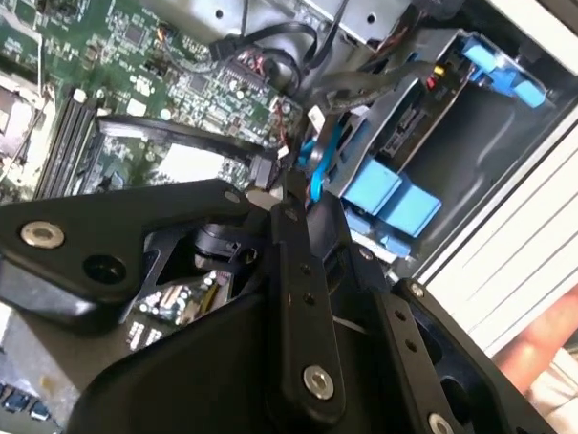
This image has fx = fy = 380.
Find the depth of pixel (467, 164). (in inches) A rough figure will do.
9 in
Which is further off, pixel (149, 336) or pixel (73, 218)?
pixel (149, 336)
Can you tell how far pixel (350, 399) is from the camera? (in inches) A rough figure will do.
3 in
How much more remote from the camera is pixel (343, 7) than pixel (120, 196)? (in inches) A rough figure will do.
5 in
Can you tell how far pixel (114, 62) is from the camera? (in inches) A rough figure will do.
12 in
